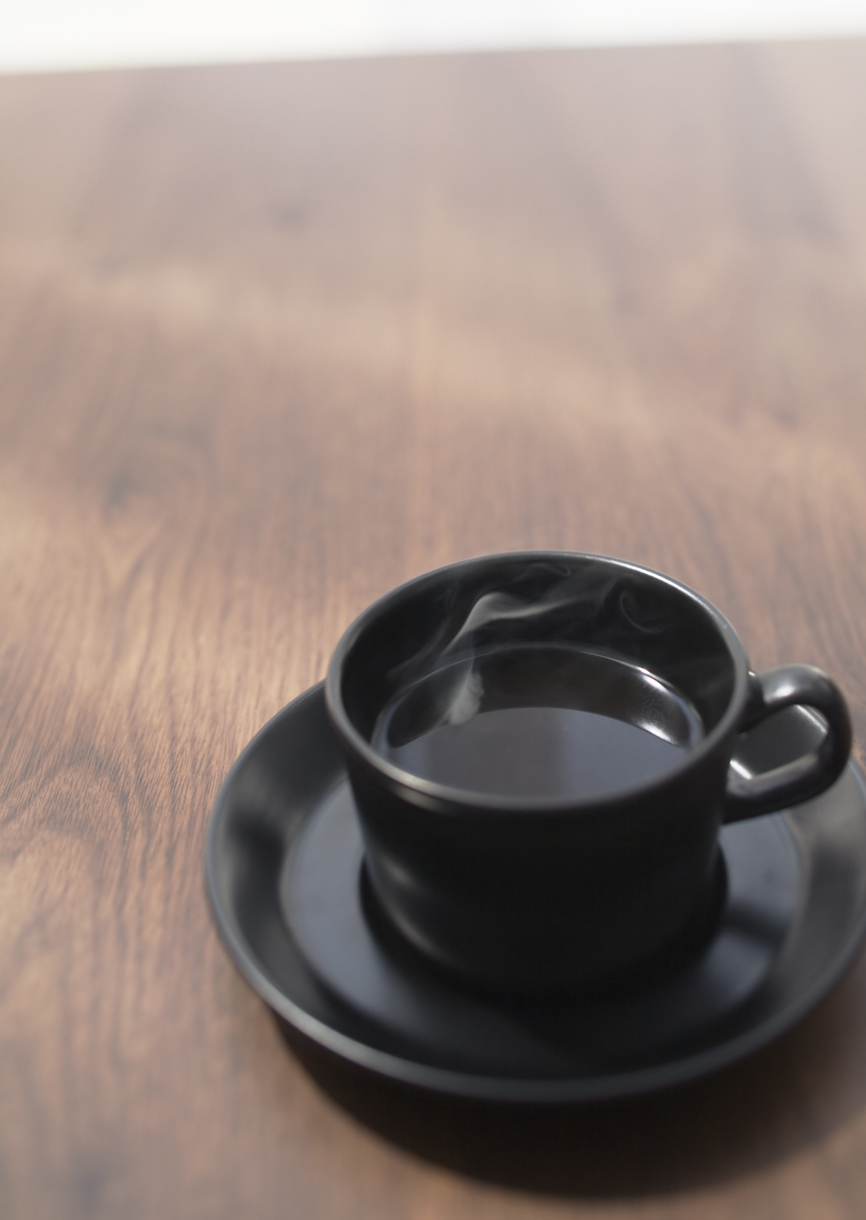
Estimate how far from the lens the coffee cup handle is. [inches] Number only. 12.7
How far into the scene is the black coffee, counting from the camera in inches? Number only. 13.7
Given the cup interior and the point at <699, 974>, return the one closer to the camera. point at <699, 974>
